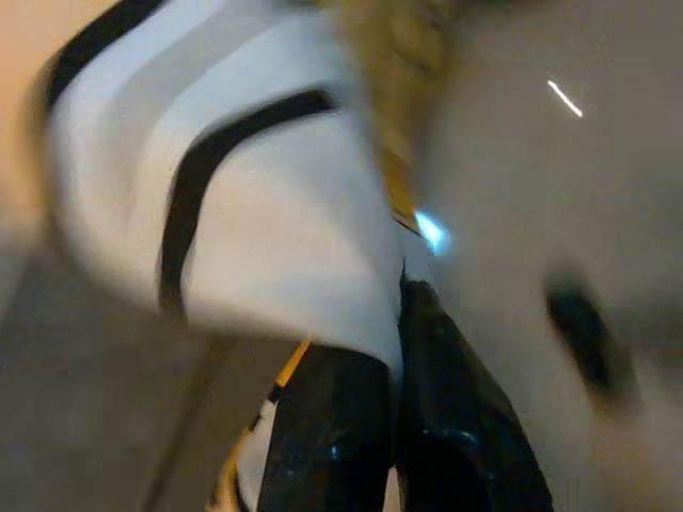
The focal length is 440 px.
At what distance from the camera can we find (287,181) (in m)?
0.07

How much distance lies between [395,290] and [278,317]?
19 millimetres

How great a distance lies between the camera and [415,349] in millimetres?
66

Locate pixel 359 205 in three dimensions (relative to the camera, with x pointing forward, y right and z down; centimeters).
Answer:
(7.2, 0.2, -0.8)

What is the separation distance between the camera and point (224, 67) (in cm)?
9.2

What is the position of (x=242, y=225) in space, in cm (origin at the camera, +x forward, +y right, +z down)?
(7.4, -1.8, -0.5)

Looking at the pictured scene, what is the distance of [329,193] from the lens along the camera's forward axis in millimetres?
72

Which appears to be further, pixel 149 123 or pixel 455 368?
pixel 149 123

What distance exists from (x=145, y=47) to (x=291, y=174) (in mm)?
50

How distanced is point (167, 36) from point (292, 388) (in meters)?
0.08

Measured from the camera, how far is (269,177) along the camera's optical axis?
2.91 inches

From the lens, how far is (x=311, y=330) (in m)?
0.07

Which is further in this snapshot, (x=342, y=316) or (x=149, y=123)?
(x=149, y=123)

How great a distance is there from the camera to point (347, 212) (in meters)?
0.07

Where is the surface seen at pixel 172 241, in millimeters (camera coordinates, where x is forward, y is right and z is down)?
(86, -34, -3)

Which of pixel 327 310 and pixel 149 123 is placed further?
pixel 149 123

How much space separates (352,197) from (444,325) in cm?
2.6

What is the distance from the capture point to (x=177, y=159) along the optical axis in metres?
0.09

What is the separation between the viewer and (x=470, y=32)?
2.786 feet
